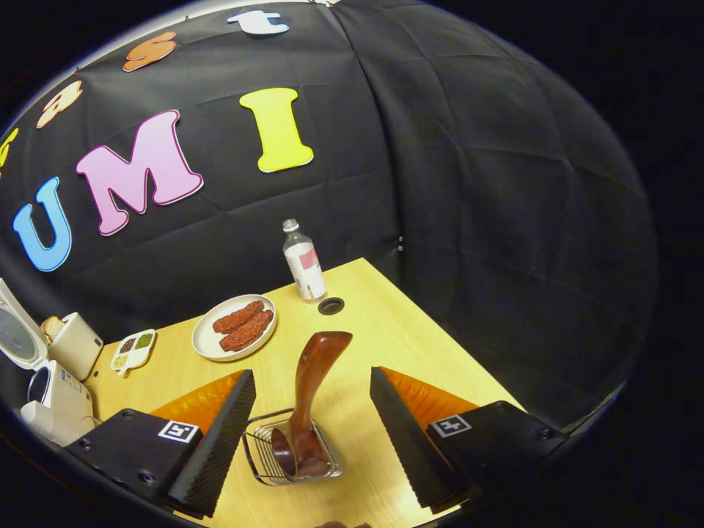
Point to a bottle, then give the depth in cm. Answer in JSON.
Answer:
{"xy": [304, 259], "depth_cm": 45.8}

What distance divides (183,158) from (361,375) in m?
0.694

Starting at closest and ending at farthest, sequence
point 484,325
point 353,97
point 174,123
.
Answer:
1. point 174,123
2. point 353,97
3. point 484,325

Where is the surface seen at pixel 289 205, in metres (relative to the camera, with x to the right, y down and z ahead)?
(-0.177, -0.194, 0.649)

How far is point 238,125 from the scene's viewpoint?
1.593 ft

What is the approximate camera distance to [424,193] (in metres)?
0.719

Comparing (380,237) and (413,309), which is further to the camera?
(380,237)

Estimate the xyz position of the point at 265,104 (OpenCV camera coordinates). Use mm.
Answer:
(-215, -526, 494)

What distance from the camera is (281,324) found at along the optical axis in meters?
0.458

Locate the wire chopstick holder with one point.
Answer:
(260, 457)

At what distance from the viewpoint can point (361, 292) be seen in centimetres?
51.4

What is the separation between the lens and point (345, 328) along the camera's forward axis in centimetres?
41.9

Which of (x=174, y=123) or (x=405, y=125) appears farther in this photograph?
(x=405, y=125)

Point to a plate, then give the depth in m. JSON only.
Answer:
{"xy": [205, 345], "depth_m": 0.405}

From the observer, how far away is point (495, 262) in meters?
0.614

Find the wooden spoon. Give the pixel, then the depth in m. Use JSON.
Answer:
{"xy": [308, 396], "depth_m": 0.149}

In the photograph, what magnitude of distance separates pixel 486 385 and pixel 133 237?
0.867 metres

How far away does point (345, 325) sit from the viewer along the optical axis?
16.90 inches

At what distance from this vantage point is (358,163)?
2.315ft

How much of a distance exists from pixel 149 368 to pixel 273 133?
769 millimetres

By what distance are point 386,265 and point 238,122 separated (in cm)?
77.0
